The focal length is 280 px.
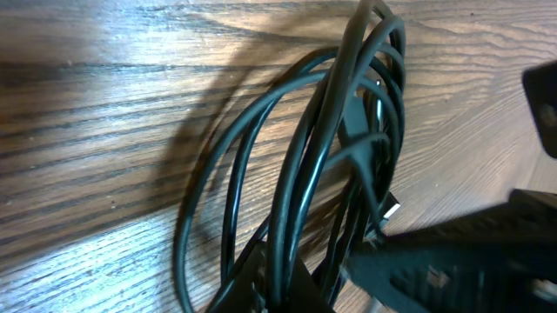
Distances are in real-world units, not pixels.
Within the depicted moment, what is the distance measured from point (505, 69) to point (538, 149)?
0.49 m

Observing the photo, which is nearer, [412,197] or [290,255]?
[290,255]

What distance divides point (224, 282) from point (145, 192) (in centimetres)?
5.0

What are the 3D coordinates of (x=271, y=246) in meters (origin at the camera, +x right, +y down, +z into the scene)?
(-0.002, 0.022, 0.069)

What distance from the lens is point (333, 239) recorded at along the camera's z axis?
16.5 centimetres

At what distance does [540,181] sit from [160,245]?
104.8cm

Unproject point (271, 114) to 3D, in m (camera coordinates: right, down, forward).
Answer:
(-0.003, -0.017, 0.114)

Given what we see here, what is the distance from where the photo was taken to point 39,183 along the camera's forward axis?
72 millimetres

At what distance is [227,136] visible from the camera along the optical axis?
10.2 cm

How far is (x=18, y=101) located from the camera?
65 mm

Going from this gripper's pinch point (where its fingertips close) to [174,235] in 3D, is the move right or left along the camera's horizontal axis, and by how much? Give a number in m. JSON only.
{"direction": "left", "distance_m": 0.037}

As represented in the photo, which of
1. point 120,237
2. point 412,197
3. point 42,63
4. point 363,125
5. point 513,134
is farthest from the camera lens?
point 513,134

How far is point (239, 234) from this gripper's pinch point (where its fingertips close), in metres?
0.03

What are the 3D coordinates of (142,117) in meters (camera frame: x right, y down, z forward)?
(-0.041, -0.012, 0.083)

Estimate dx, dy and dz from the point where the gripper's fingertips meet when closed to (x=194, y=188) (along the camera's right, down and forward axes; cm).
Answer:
(-2.9, -2.3, 0.6)

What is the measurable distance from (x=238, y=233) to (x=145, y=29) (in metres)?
0.09

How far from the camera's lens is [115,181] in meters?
0.08

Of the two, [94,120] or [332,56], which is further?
[332,56]

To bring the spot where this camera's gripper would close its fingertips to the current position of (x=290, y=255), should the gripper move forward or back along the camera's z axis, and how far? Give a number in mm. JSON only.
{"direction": "back", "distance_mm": 26}

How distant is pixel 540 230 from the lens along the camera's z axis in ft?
0.32

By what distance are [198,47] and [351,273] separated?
110mm

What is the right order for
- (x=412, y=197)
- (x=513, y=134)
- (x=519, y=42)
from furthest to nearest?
(x=513, y=134)
(x=519, y=42)
(x=412, y=197)

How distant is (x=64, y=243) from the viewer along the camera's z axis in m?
0.08

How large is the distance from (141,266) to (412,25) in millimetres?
179

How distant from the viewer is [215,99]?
0.10 m

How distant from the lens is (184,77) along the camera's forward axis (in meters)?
0.09
